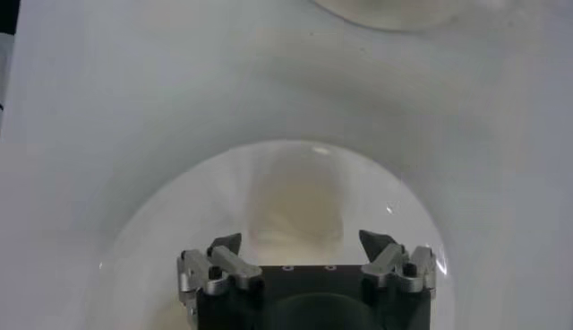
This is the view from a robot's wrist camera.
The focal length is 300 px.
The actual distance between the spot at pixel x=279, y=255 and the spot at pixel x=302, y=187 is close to 0.06 metres.
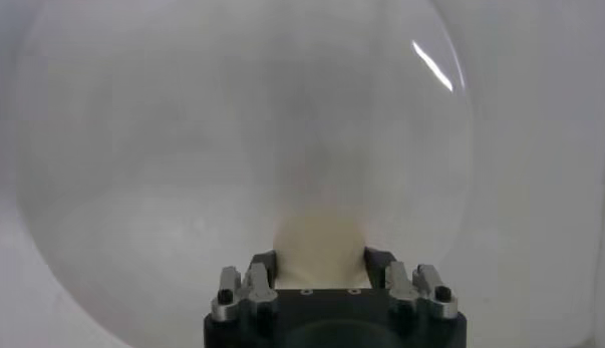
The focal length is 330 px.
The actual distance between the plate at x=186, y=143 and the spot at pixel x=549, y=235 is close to 0.35 metres.
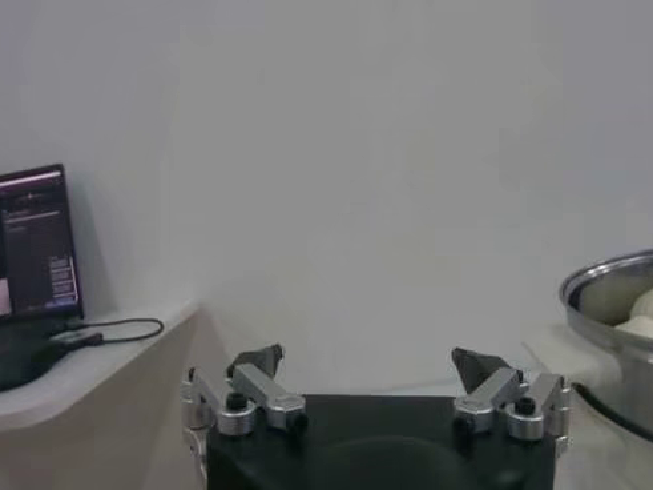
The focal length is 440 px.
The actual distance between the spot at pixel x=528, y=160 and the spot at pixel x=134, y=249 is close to 0.66 metres.
